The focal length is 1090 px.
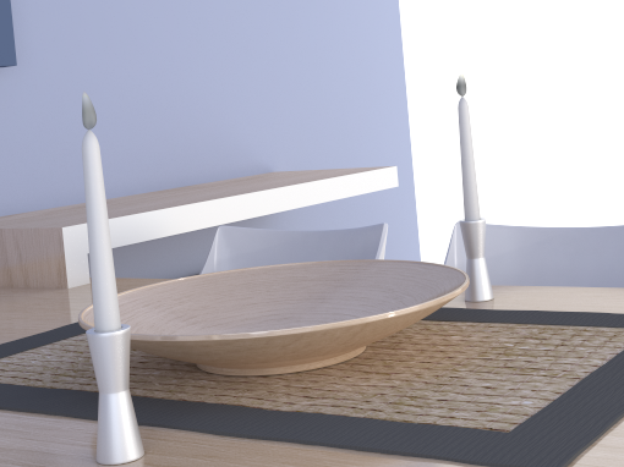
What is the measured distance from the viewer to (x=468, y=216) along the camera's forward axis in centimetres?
164

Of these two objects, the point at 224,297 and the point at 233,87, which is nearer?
the point at 224,297

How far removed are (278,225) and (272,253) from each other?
1.13 meters

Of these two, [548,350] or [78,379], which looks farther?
[78,379]

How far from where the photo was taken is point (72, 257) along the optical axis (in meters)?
2.20

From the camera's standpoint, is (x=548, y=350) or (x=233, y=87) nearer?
(x=548, y=350)

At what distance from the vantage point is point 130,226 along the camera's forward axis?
2.33 m

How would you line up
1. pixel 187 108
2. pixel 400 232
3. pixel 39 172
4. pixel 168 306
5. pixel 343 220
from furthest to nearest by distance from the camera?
pixel 400 232
pixel 343 220
pixel 187 108
pixel 39 172
pixel 168 306

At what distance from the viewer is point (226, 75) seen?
330cm

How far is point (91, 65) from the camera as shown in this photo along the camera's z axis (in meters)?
2.85

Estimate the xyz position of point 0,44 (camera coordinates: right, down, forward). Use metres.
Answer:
(-0.72, -0.44, 2.53)

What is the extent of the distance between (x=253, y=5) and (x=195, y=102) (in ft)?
1.42

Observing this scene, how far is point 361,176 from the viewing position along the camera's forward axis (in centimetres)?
306

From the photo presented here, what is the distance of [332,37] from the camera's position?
12.3 feet

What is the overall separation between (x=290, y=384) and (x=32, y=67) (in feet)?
5.53

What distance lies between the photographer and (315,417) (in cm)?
111

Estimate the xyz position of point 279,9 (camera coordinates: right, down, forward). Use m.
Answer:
(-0.11, -0.73, 3.51)

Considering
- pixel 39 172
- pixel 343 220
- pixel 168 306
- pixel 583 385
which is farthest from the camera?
pixel 343 220

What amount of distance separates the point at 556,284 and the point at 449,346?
70cm

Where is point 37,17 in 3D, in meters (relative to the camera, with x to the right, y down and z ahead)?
(-0.68, -0.54, 2.71)

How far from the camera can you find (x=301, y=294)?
158 centimetres

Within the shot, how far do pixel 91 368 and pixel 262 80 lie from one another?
6.93ft

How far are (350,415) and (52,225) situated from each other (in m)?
1.28
